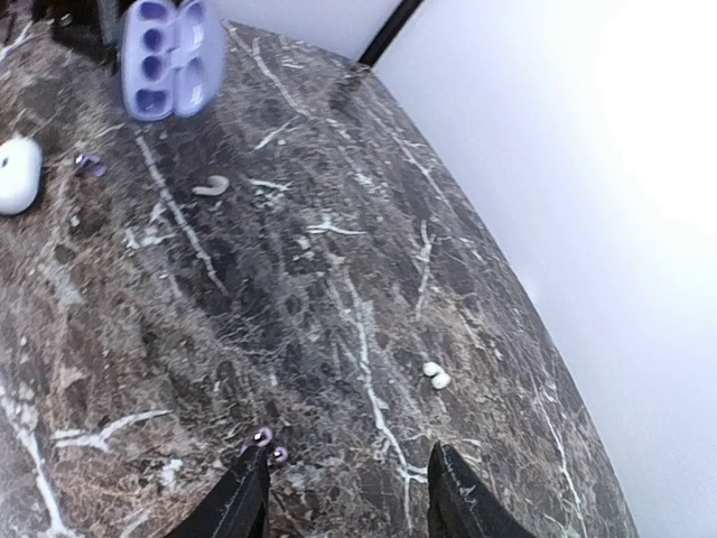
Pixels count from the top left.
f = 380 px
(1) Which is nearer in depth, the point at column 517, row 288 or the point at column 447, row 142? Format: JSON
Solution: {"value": "point at column 517, row 288"}
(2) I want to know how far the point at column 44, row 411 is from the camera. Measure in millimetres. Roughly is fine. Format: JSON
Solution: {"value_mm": 153}
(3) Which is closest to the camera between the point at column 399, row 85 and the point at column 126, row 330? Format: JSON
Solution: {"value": "point at column 126, row 330"}
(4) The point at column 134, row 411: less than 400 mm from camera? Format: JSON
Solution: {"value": true}
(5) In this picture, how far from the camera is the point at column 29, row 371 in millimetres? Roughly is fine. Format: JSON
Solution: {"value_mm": 159}
